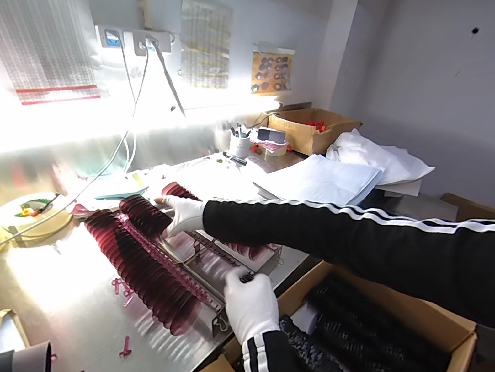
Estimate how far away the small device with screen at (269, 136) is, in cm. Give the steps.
Endpoints: (257, 133), (285, 138)
True size ≈ 13.5 cm
Apparent size = sqrt((285 - 257)^2 + (138 - 133)^2) = 28 px
Focal length ≈ 230 px
Distance = focal length * true size / apparent size = 230 * 13.5 / 28 = 110.9 cm
